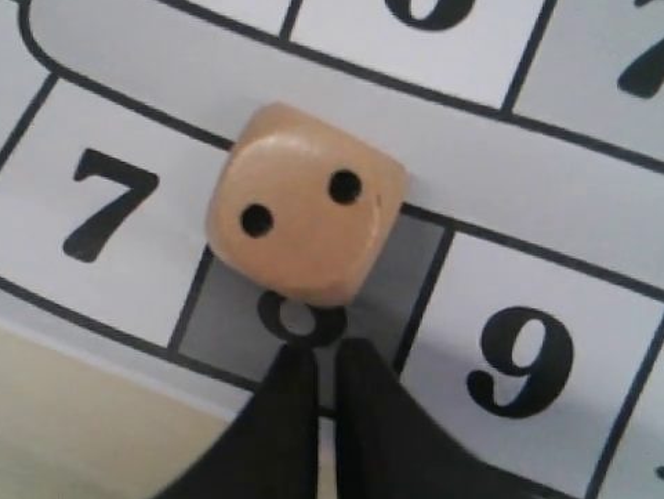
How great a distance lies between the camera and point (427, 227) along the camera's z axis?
0.141 m

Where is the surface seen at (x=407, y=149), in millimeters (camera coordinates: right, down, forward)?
(15, -20, 139)

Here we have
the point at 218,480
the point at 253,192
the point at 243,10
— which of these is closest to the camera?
the point at 218,480

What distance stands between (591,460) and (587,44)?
8.4 cm

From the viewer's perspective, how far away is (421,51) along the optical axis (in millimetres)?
137

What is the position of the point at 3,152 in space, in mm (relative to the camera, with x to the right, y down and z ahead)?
(-70, -21, 142)

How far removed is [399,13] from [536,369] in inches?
3.04

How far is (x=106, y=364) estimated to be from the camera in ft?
0.480

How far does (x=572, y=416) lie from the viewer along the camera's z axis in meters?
0.144

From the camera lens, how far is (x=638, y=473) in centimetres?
14.4

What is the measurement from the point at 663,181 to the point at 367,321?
0.210ft

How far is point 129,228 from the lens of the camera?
143 millimetres

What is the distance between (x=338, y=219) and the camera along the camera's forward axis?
11.4 centimetres

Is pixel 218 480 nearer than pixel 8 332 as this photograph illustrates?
Yes

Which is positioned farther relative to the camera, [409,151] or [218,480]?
[409,151]

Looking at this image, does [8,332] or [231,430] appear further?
[8,332]

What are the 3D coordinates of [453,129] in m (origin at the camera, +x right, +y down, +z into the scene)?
(0.024, -0.024, 0.138)

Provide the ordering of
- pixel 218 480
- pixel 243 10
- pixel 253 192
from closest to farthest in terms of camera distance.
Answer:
pixel 218 480 < pixel 253 192 < pixel 243 10

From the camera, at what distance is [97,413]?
0.486 ft

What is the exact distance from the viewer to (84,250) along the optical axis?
144mm

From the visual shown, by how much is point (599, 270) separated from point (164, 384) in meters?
0.093

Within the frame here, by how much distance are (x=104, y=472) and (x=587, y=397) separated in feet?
0.342

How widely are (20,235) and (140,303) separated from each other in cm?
3.0
